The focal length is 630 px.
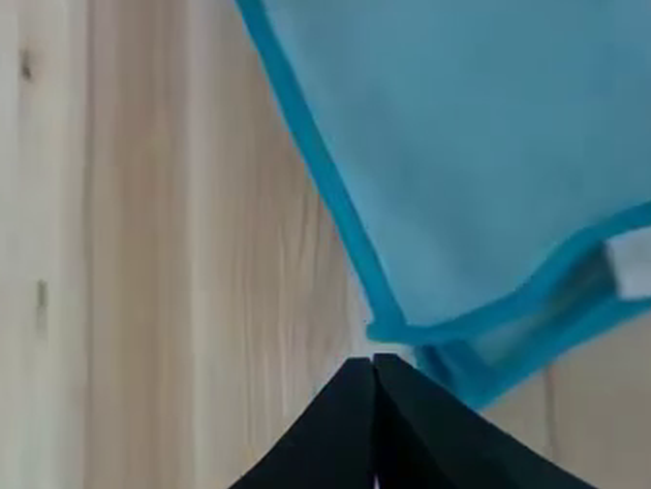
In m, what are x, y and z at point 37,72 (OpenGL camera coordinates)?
(-0.090, 0.054, -0.196)

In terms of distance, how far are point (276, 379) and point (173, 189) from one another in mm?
60

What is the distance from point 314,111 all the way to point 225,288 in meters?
0.05

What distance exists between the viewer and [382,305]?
0.15m

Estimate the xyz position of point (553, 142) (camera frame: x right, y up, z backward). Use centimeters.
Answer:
(5.1, 2.3, -14.4)

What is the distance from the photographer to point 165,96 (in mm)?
179

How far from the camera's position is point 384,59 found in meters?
0.16

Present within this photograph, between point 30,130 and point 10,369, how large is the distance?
7.3 cm

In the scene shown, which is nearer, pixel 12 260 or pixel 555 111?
pixel 555 111

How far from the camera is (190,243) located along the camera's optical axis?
168 millimetres

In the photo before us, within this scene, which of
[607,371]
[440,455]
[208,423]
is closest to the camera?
[440,455]

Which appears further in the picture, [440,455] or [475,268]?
[475,268]

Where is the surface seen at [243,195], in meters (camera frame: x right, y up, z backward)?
(-0.022, 0.013, -0.166)

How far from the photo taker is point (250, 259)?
0.533 feet

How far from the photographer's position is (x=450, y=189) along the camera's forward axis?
0.15 metres

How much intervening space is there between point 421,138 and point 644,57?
0.05m

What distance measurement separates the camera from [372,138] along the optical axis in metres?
0.16

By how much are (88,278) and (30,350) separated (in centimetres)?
2.8

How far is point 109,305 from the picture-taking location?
173 millimetres

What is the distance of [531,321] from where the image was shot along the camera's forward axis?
0.451 feet

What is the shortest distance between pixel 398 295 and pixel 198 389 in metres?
0.06

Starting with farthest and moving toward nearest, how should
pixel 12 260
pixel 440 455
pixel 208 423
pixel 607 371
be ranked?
1. pixel 12 260
2. pixel 208 423
3. pixel 607 371
4. pixel 440 455
